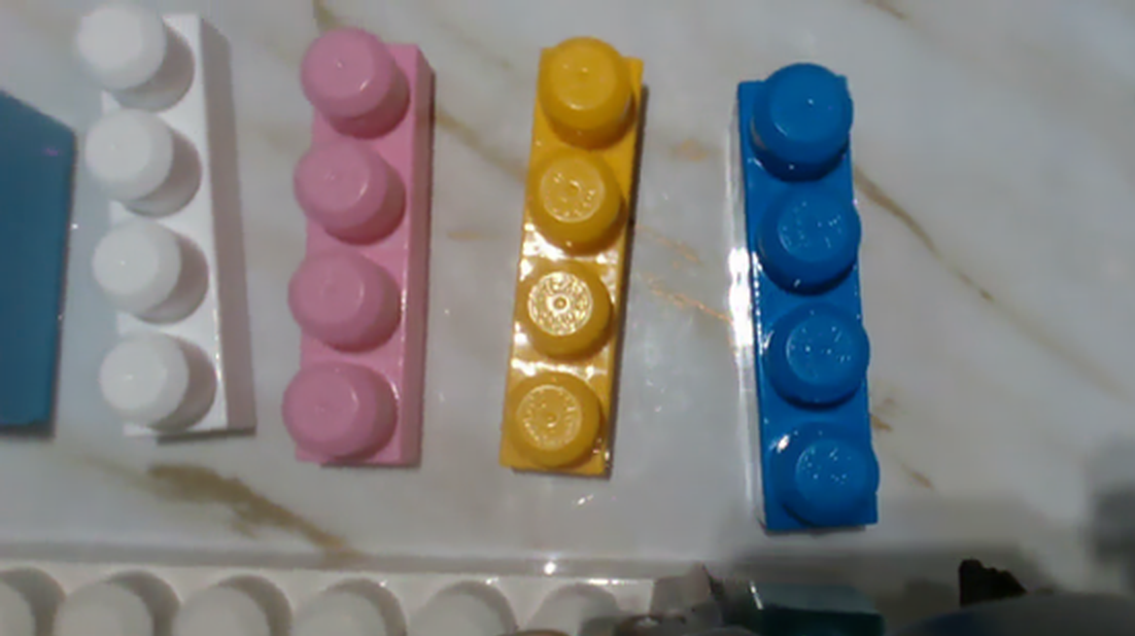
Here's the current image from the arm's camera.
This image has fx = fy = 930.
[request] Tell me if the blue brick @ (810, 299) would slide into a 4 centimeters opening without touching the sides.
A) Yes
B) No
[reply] A) Yes
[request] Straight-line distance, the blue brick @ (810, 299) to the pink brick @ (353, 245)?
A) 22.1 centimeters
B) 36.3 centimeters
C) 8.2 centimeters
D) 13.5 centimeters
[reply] D) 13.5 centimeters
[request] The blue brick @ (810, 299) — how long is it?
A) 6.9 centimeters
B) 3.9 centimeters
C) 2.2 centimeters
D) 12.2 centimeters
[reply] D) 12.2 centimeters
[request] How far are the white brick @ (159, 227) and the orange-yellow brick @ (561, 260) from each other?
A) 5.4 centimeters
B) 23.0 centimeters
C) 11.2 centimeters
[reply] C) 11.2 centimeters
